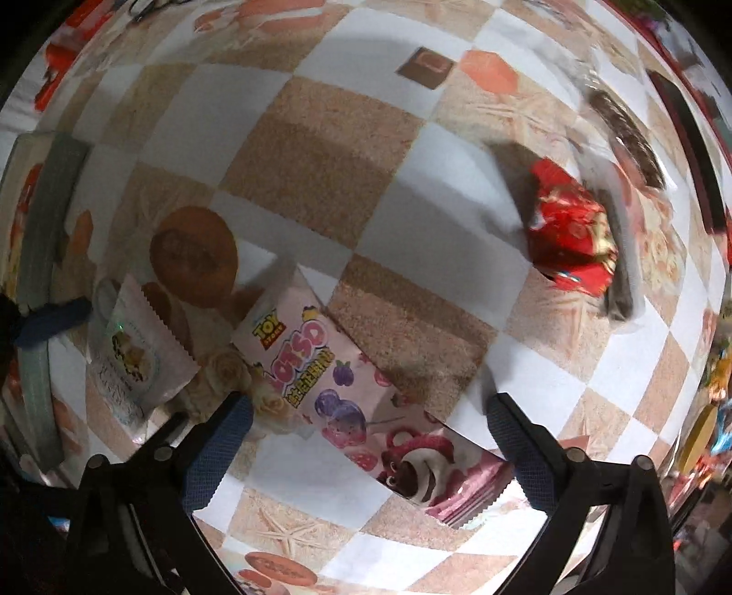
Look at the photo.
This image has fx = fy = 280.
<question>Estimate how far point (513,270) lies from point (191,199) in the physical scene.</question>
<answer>14 cm</answer>
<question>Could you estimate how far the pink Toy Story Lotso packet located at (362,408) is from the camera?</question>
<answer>10 cm</answer>
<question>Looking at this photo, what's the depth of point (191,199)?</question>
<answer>10 cm</answer>
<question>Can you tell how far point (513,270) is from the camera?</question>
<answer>11 cm</answer>
